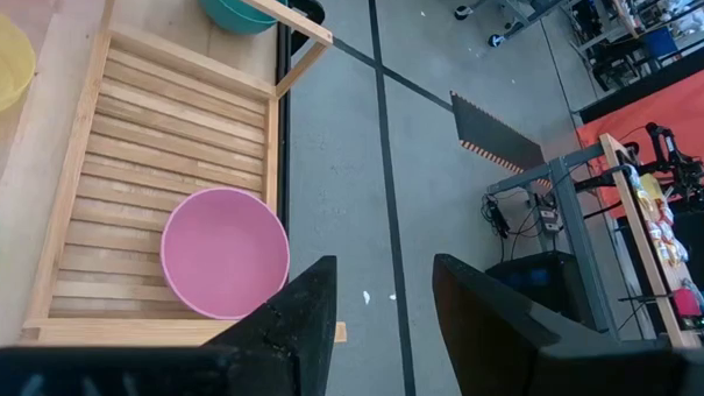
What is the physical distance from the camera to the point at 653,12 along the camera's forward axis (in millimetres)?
5444

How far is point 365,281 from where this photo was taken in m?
1.76

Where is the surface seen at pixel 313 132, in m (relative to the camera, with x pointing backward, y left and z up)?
(-1.888, 0.192, 0.328)

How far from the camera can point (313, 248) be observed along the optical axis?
5.375 ft

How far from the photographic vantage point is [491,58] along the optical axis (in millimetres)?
3766

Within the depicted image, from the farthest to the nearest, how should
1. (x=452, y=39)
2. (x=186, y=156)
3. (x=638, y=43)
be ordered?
(x=638, y=43) > (x=452, y=39) > (x=186, y=156)

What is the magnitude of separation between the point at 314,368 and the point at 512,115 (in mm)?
3932

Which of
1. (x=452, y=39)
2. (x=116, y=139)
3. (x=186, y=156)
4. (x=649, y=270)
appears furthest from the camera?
(x=452, y=39)

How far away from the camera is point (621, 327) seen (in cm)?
221.0

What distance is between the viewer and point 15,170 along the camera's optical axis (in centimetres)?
37.8

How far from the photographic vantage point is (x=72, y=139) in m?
0.41

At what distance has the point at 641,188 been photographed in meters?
2.22

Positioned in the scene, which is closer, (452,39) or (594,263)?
(594,263)

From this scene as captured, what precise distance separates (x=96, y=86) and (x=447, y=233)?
2.09 metres

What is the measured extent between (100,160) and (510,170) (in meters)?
3.20

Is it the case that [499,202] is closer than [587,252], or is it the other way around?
[587,252]

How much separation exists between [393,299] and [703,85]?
4.31m

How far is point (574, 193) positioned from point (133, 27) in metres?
2.52

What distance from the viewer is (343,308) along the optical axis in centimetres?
163.1

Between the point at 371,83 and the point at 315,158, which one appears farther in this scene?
the point at 371,83

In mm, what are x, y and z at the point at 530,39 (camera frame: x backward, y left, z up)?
(-4874, -2291, 2042)

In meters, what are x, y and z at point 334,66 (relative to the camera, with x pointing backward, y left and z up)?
(-2.177, 0.101, 0.753)

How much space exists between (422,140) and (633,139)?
1.42 metres
